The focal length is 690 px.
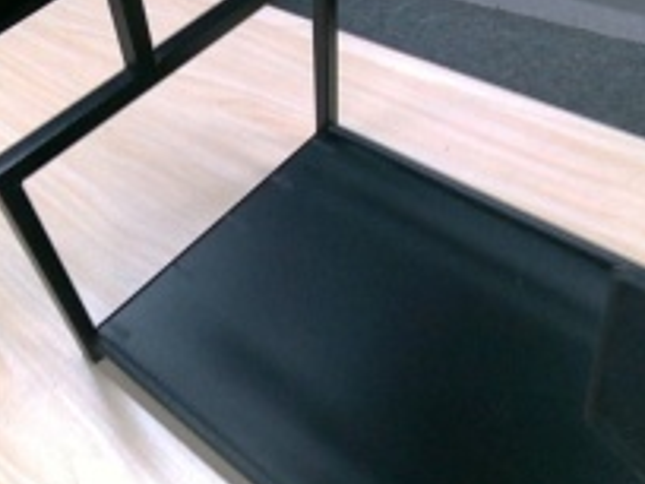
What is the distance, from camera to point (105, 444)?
0.305 m

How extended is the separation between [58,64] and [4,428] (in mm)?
308

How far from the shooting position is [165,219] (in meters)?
0.395

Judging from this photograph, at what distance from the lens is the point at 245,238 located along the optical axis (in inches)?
14.62

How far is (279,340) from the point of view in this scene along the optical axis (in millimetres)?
328

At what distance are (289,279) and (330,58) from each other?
128 mm

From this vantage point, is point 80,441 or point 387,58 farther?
point 387,58

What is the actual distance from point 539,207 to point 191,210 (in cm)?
19.1

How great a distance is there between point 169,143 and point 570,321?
25.7 centimetres

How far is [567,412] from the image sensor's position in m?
0.301

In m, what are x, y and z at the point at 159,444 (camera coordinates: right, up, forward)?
(-0.074, -0.092, 0.305)

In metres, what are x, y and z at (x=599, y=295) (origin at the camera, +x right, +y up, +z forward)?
(0.124, -0.025, 0.338)

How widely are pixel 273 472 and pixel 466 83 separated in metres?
0.293

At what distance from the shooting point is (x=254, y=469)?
28.2 cm

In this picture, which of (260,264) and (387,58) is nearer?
(260,264)

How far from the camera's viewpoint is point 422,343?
1.063 feet

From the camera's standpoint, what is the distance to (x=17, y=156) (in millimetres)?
237

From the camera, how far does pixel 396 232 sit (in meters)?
0.368

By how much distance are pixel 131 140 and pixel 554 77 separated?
1.208 m

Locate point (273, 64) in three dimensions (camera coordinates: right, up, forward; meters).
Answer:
(-0.036, 0.127, 0.494)

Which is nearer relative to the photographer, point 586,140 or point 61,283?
point 61,283
